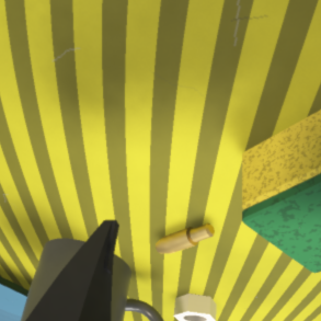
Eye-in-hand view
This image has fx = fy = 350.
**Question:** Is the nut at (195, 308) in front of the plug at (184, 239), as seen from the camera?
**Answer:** No.

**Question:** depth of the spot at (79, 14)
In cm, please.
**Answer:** 12.2 centimetres.

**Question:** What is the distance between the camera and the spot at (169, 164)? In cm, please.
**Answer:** 16.9 centimetres.

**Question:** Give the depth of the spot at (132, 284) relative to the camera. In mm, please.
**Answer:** 280 millimetres.

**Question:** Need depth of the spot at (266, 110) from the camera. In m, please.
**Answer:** 0.136 metres.

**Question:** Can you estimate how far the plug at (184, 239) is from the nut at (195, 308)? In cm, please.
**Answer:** 10.5 centimetres.

